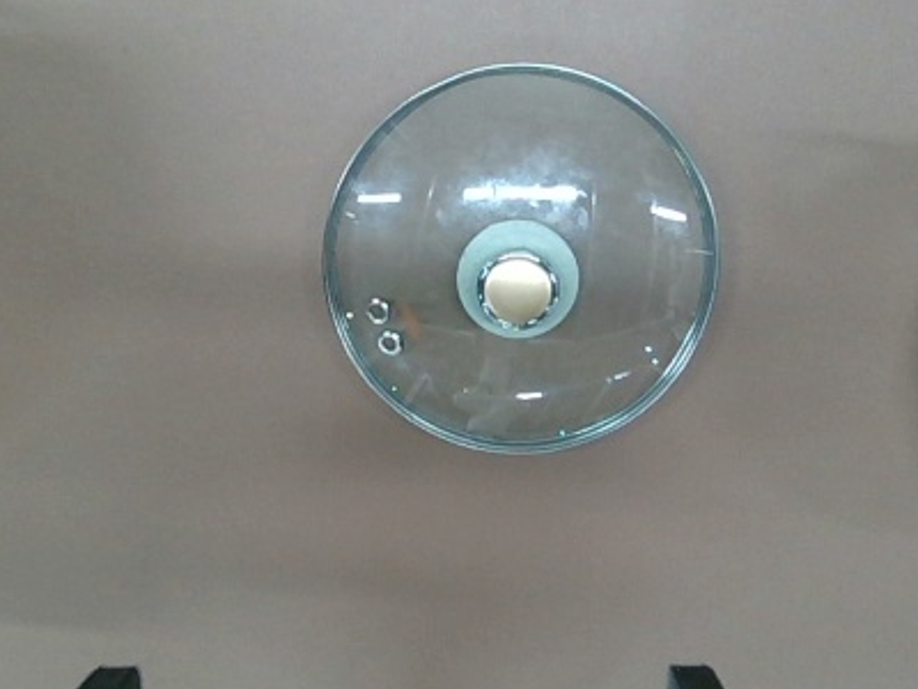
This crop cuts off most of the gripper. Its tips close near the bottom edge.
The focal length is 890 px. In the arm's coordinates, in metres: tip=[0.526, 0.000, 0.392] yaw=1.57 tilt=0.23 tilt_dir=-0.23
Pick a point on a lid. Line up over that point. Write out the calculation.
Lid: at (519, 237)
Where the gripper would land: (478, 266)
Offset right in the picture ~ 0.023 m
Offset up in the picture ~ 0.014 m
Picture right, in the arm's axes = (cos(yaw), sin(yaw)) = (cos(1.57), sin(1.57)) = (0.001, 1.000)
Picture up, in the arm's axes = (-sin(yaw), cos(yaw)) = (-1.000, 0.001)
Move = offset right * picture right + offset up * picture up = 0.023 * (0.001, 1.000) + 0.014 * (-1.000, 0.001) = (-0.014, 0.023) m
Goal = tip + move = (0.526, 0.000) + (-0.014, 0.023) = (0.512, 0.023) m
Distance to move = sqrt((-0.014)**2 + 0.023**2) = 0.027 m
Lined up already (within 0.02 m)? 0.027 >= 0.02, so no
